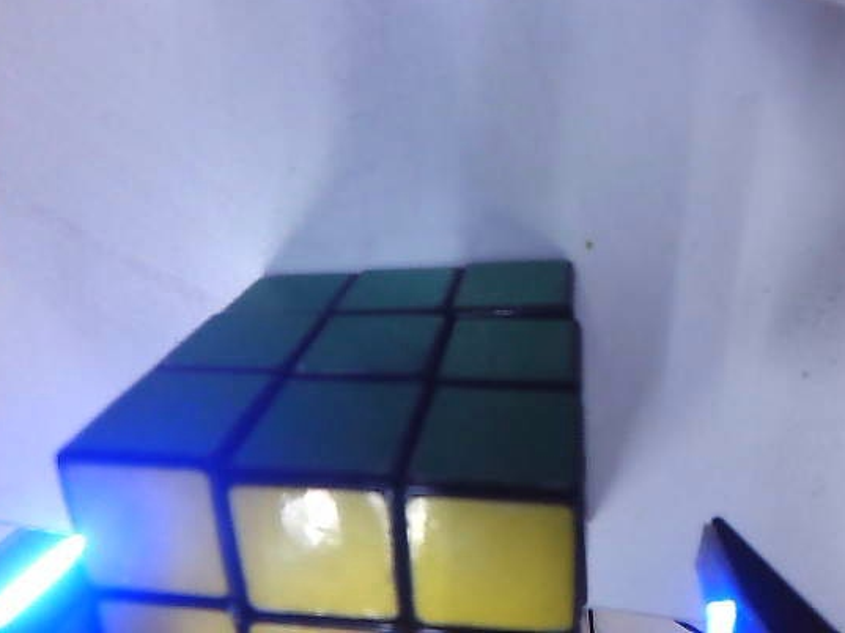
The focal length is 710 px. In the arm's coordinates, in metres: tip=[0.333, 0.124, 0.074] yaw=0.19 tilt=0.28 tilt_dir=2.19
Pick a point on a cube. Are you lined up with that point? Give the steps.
Cube: pixel (140, 466)
Spot straight below the gripper: (426, 531)
Offset right in the picture ≈ -0.028 m
Offset up in the picture ≈ 0.019 m
Picture right, in the arm's axes = (cos(yaw), sin(yaw)) = (cos(0.19), sin(0.19)) = (0.982, 0.189)
Picture up, in the arm's axes = (-sin(yaw), cos(yaw)) = (-0.189, 0.982)
Move = offset right · picture right + offset up · picture up = -0.028 · (0.982, 0.189) + 0.019 · (-0.189, 0.982) = (-0.031, 0.013) m
Goal = tip + move = (0.333, 0.124) + (-0.031, 0.013) = (0.302, 0.137) m
Length of the move = √((-0.031)² + 0.013²) = 0.034 m
Lined up (within 0.02 m)? 0.034 ≥ 0.02, so no
